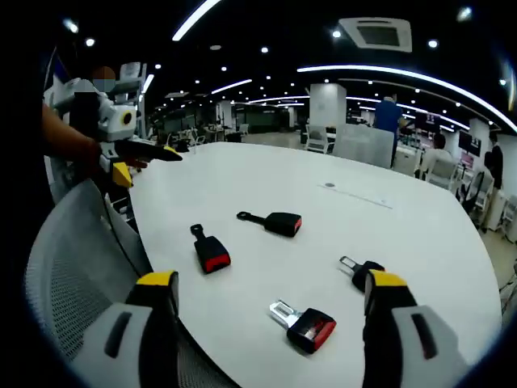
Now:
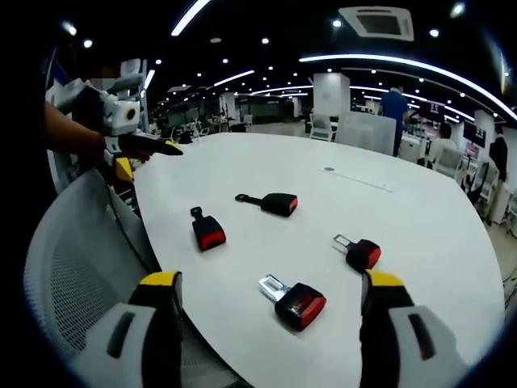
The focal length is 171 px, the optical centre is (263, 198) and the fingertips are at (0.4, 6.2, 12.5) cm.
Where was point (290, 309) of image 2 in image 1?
[303, 335]
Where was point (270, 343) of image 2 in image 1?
[282, 366]
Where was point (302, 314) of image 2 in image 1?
[315, 338]
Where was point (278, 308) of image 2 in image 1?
[290, 333]
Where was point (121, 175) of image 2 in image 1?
[118, 180]
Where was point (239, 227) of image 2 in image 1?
[243, 248]
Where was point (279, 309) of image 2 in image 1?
[291, 335]
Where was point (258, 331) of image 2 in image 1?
[270, 356]
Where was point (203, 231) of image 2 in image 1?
[206, 253]
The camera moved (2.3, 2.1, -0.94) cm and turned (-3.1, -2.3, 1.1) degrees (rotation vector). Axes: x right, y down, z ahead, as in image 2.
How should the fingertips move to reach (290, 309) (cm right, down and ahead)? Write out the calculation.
In image 1: (303, 335)
Lens distortion: too large to triangulate
Depth ≈ 15.5 cm
Right of the camera ≈ 2.9 cm
Down from the camera ≈ 12.1 cm
From the fingertips = (right, down, depth) - fingertips = (2.9, 12.1, 15.5) - (0.4, 6.2, 12.5) = (2.5, 5.9, 3.0) cm
Is that point where the fingertips would close? no
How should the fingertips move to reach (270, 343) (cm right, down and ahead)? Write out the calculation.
In image 1: (282, 366)
Lens distortion: too large to triangulate
Depth ≈ 13.6 cm
Right of the camera ≈ 0.7 cm
Down from the camera ≈ 16.0 cm
From the fingertips = (right, down, depth) - fingertips = (0.7, 16.0, 13.6) - (0.4, 6.2, 12.5) = (0.3, 9.8, 1.1) cm
Is that point where the fingertips would close? no
